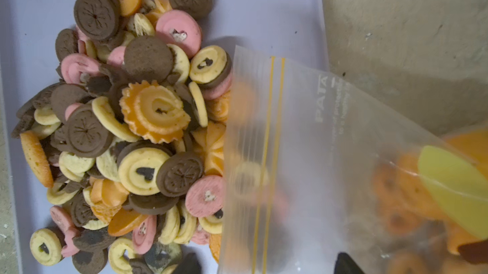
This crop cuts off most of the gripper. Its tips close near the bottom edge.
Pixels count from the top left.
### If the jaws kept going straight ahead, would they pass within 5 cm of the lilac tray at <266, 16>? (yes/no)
No

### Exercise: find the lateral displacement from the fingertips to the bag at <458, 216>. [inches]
Right: 4 in

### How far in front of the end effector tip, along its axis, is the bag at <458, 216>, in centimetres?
3 cm

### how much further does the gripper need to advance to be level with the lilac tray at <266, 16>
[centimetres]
13 cm

